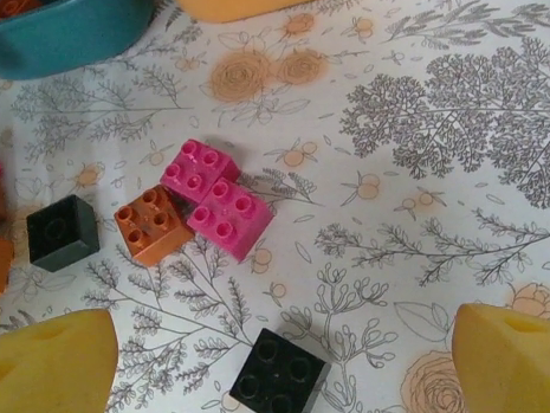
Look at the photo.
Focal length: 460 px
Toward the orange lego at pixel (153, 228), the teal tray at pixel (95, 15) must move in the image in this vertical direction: down.
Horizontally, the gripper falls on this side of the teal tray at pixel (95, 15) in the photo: right
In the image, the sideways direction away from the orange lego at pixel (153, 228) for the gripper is right.
